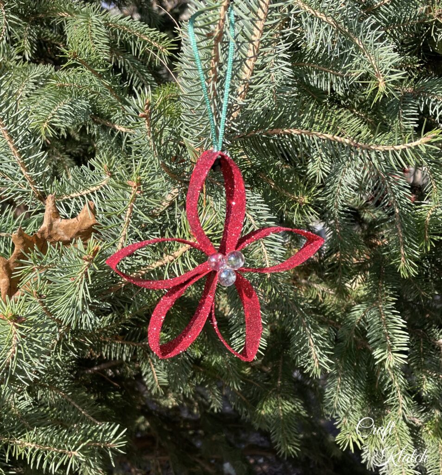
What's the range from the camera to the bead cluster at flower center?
roughly 42.3 cm
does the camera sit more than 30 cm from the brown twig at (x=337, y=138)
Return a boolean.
true
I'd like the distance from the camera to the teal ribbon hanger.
roughly 41.4 cm
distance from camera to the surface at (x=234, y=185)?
roughly 43.5 cm
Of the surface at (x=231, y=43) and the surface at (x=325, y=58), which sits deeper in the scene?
the surface at (x=325, y=58)
